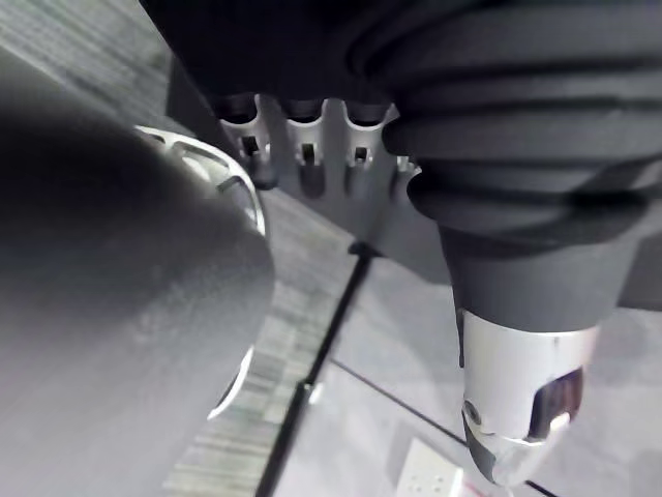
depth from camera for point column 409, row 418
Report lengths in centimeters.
51.6 centimeters.
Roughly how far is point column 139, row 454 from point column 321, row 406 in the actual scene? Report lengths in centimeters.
70.6 centimeters.
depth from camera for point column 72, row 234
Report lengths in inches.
2.4 inches.
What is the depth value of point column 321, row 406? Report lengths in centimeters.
71.9 centimeters.
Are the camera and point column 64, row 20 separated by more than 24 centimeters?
Yes.
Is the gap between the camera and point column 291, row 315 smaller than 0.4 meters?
No.
